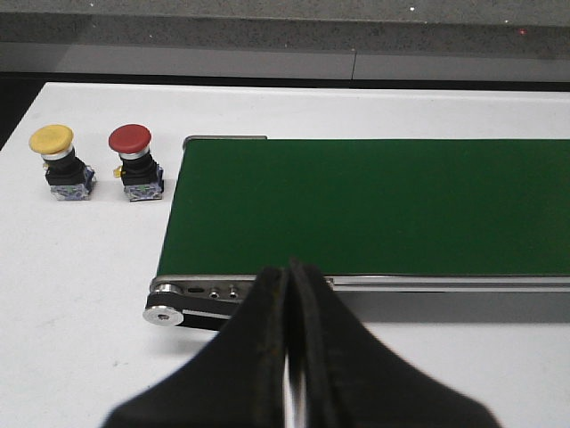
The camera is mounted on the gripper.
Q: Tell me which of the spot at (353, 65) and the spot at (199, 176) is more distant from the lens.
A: Probably the spot at (353, 65).
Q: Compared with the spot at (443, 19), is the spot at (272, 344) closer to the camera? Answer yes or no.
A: Yes.
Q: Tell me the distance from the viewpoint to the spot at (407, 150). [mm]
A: Approximately 412 mm.
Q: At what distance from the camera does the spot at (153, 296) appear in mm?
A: Its depth is about 303 mm.
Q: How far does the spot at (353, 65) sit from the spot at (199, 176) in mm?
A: Roughly 293 mm.
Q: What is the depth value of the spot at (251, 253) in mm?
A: The depth is 331 mm.
